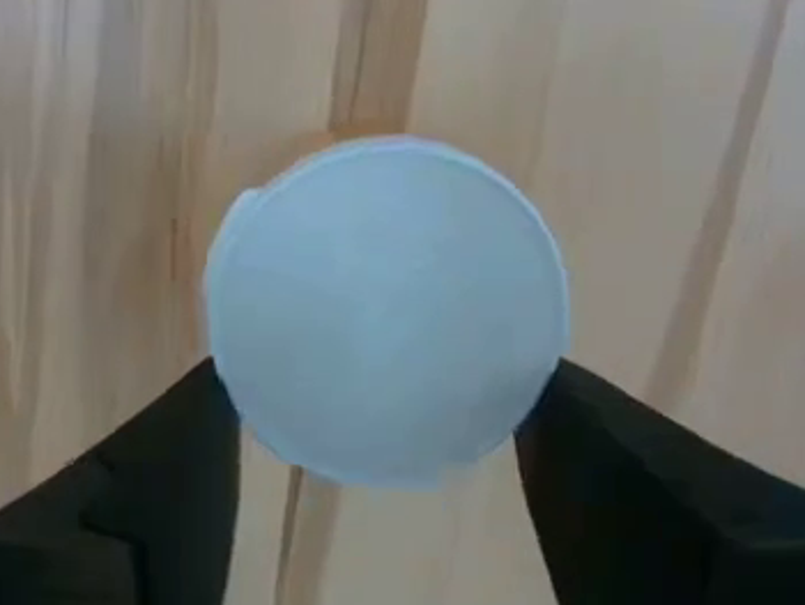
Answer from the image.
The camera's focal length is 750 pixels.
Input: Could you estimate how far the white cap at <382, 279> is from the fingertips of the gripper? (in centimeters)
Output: 2.5 cm.
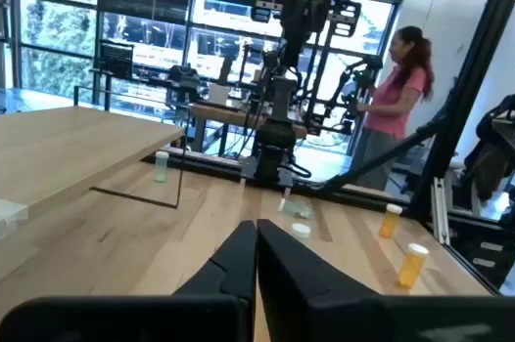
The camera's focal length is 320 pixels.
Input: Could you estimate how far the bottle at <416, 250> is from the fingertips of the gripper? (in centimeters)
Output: 42.9 cm.
